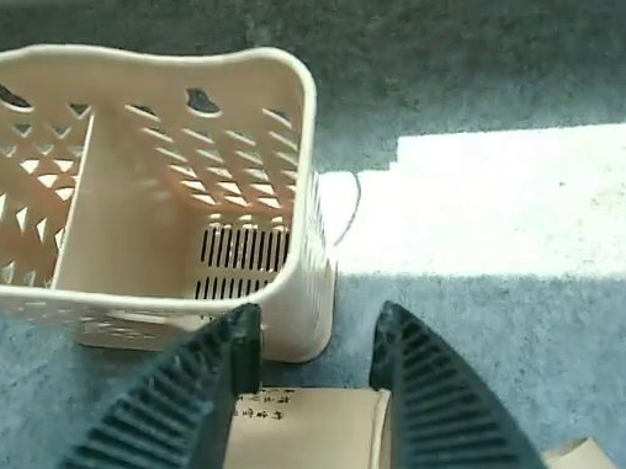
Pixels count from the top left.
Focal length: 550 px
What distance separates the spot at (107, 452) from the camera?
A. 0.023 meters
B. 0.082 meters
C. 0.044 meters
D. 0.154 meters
B.
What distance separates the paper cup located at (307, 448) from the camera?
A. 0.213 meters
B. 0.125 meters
A.
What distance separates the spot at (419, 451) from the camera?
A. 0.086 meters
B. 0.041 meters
A.
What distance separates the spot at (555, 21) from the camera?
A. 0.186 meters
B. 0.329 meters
B.
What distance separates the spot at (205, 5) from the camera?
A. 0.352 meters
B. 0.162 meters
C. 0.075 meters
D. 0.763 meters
A.
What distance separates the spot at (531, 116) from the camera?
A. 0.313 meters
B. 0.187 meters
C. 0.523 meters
A.
